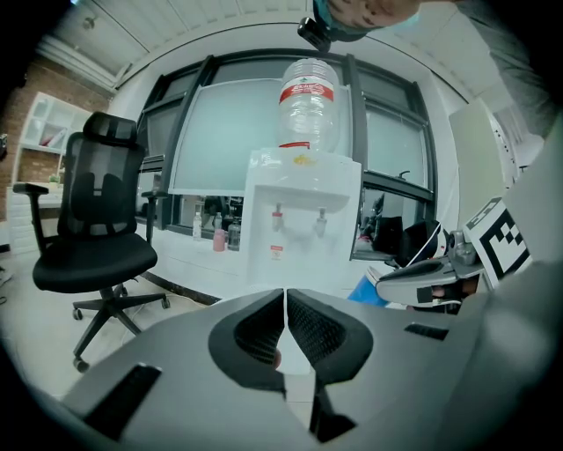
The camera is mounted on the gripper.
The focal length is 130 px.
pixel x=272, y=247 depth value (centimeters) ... 36
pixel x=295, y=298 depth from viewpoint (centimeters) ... 9
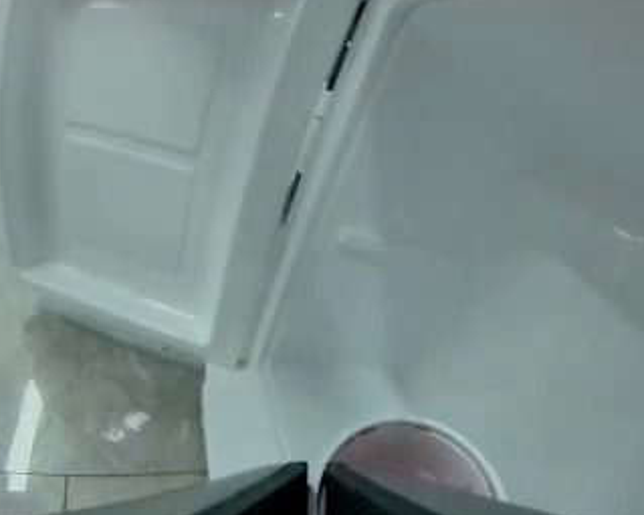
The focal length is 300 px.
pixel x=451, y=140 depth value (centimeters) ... 17
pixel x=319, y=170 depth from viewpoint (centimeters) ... 19
